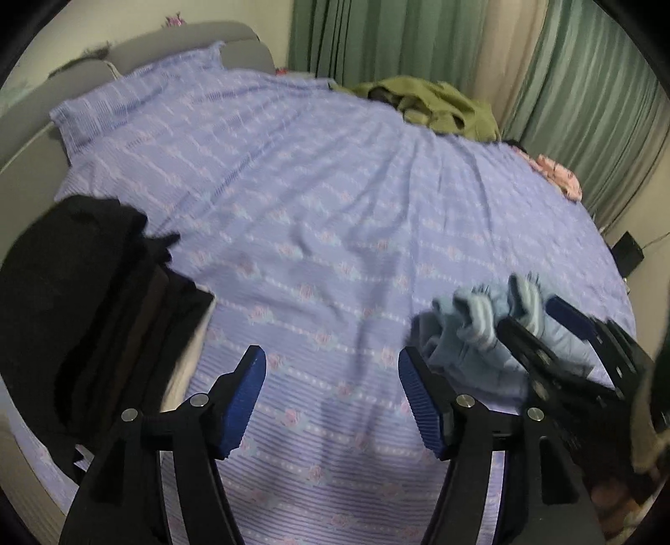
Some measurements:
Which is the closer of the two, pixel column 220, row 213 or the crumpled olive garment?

Pretty sure it's pixel column 220, row 213.

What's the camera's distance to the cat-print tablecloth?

I'd need a view that shows the cat-print tablecloth, and this one doesn't.

